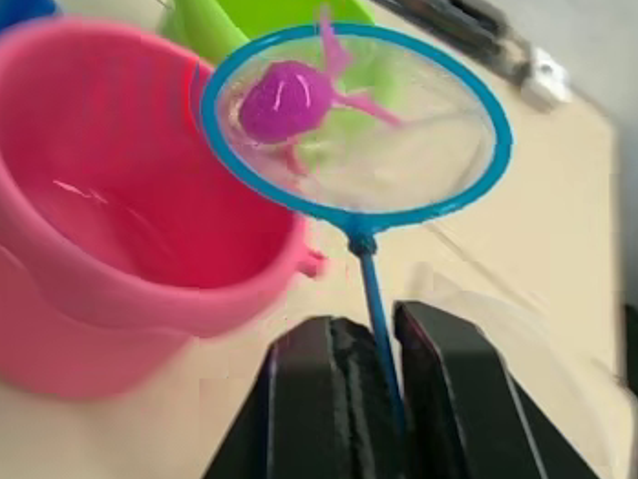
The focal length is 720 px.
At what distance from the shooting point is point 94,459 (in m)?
0.261

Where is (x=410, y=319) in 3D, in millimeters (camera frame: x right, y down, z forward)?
(11, 10, 85)

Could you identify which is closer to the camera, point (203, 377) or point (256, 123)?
point (256, 123)

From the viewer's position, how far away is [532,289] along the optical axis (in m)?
0.504

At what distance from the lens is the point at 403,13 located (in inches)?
24.46

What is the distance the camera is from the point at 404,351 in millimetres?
82

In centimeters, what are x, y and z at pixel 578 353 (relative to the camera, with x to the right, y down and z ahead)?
(18.3, 8.1, 50.2)

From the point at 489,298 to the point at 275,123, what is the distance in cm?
31.5

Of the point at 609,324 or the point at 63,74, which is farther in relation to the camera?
the point at 609,324

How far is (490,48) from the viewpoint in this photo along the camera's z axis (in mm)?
673

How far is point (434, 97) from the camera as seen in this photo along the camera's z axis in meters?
0.191

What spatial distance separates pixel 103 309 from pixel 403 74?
106 millimetres

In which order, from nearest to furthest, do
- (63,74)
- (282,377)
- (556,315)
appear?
(282,377)
(63,74)
(556,315)

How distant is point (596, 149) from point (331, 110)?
23.85 inches

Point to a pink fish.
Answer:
(278, 101)

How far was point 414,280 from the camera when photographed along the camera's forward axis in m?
0.422

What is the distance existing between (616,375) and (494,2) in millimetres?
427

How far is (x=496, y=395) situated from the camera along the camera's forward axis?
0.069 m
